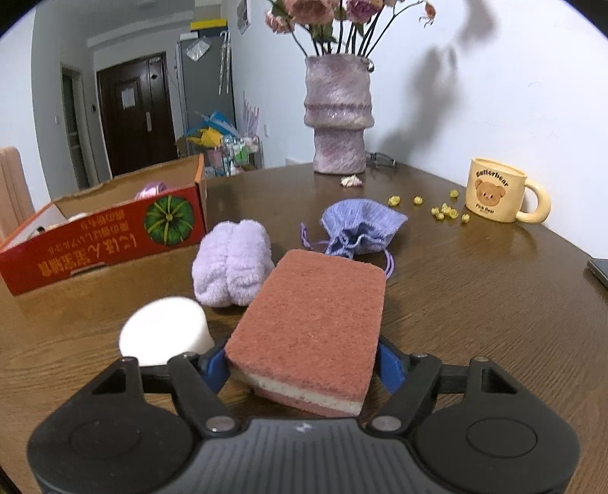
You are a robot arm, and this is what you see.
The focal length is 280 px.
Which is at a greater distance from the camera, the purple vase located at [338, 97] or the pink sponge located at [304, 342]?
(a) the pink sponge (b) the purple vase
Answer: b
